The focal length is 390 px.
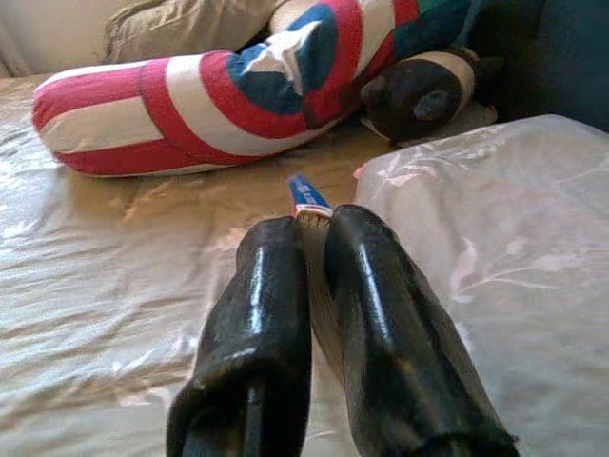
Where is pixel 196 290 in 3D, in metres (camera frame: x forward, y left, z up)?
(0.538, 0.145, -0.092)

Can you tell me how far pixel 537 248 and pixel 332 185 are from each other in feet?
1.18

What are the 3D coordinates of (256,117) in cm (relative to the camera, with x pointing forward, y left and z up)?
(65.4, 7.4, 18.4)

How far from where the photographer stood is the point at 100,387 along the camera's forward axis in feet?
1.43

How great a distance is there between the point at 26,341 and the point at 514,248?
0.60 metres

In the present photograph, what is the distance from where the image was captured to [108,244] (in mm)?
628

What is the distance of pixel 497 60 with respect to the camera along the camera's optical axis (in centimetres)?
76.3

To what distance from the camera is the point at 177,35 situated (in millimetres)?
1101

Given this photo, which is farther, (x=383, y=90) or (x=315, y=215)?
(x=383, y=90)

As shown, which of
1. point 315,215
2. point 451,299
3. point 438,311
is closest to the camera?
point 438,311

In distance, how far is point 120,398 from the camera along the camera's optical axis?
1.396ft

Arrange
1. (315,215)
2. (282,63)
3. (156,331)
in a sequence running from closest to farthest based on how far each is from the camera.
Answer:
(315,215)
(156,331)
(282,63)

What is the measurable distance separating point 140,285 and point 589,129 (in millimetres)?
690

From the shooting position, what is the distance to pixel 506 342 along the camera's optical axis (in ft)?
1.13

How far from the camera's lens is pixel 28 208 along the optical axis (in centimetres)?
71.8

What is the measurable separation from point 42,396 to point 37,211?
0.40m

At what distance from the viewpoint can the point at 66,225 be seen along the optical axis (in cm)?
67.3

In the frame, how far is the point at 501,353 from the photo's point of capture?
1.117 feet

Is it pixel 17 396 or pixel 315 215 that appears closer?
pixel 315 215

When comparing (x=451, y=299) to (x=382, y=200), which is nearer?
(x=451, y=299)

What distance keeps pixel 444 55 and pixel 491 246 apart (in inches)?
16.74

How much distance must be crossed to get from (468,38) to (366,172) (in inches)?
19.93

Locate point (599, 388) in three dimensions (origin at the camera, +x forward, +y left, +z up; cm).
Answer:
(29.8, -23.6, -12.8)
